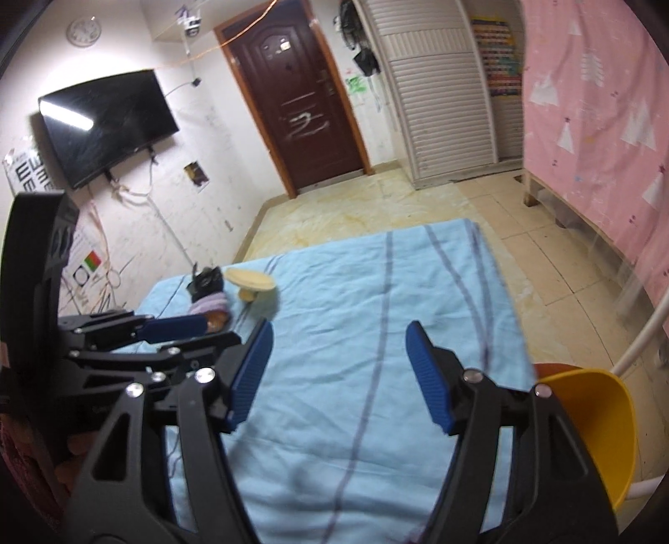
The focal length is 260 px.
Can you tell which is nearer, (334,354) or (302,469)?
(302,469)

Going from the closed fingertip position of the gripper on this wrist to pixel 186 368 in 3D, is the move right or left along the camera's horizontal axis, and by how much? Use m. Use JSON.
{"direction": "left", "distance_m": 0.083}

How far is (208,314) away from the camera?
0.880 feet

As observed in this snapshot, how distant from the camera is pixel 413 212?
67.43 inches

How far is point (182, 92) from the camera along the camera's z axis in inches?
57.02

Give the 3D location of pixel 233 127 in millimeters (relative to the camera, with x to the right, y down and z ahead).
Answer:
(-1030, -1335, 2129)

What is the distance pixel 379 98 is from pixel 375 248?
205.6cm

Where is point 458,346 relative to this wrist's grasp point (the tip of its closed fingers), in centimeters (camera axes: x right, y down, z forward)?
(9.0, 2.7, 4.5)

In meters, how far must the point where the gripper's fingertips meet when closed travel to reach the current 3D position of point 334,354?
0.090

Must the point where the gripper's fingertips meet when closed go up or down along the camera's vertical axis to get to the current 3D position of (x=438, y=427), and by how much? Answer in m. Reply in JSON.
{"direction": "down", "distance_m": 0.071}

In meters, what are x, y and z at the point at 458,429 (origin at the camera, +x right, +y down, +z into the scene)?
(0.037, 0.050, 0.060)

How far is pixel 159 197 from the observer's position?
1.212 m

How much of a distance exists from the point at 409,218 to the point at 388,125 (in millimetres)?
1035

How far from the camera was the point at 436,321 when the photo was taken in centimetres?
19.8

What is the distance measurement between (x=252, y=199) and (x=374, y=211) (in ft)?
4.131

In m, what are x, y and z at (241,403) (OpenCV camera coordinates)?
(-0.032, 0.046, 0.071)

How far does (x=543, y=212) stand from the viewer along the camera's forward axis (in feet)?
4.102

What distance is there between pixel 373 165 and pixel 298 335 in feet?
8.096

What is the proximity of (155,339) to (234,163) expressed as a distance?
95.95 inches

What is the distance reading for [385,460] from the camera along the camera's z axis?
0.420 ft

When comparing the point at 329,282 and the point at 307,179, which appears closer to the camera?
the point at 329,282

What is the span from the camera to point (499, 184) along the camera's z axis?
5.337 ft

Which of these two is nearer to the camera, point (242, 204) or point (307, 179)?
point (242, 204)

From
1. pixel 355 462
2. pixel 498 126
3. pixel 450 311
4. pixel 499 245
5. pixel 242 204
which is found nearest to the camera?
pixel 355 462

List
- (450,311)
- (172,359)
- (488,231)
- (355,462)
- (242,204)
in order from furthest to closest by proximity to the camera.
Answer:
(242,204) → (488,231) → (450,311) → (355,462) → (172,359)

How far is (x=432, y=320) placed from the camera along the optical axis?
20.0 cm

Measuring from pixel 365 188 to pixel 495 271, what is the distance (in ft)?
7.023
